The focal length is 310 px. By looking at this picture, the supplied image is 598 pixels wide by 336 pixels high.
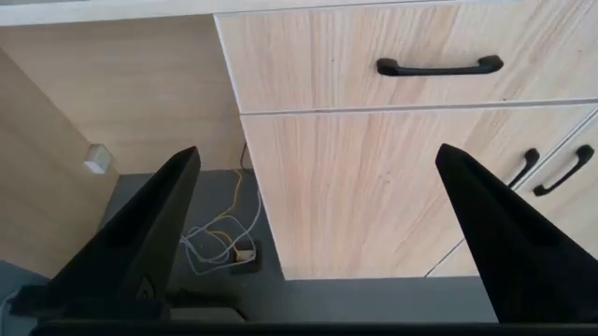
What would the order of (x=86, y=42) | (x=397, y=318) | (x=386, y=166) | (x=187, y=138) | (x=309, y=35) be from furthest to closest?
(x=187, y=138), (x=397, y=318), (x=86, y=42), (x=386, y=166), (x=309, y=35)

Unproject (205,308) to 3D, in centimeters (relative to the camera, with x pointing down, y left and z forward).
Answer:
(49.5, 33.3, 111.1)

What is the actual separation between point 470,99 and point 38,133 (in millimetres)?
1236

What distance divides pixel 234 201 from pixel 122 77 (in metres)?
0.625

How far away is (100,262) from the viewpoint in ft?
0.233

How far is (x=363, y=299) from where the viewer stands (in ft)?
3.488

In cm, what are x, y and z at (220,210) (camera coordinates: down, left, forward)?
(16.6, 32.4, 130.5)

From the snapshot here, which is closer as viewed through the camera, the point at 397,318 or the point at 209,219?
the point at 397,318

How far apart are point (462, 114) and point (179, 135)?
1.058m

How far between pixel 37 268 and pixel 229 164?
73.9 cm

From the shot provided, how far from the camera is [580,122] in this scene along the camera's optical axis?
428mm

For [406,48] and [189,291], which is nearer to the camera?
[406,48]

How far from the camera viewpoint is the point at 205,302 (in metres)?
1.124

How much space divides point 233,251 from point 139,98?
65.4cm

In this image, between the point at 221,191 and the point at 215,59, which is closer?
the point at 215,59

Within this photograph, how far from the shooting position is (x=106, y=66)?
931 millimetres

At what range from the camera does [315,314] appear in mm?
1059

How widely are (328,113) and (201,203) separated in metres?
1.079

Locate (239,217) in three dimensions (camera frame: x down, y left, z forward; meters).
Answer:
(0.191, 0.241, 1.285)

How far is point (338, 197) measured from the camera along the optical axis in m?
0.564

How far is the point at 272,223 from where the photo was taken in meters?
0.653

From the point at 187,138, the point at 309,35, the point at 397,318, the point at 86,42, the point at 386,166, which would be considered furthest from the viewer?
the point at 187,138

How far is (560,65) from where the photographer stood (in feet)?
1.101
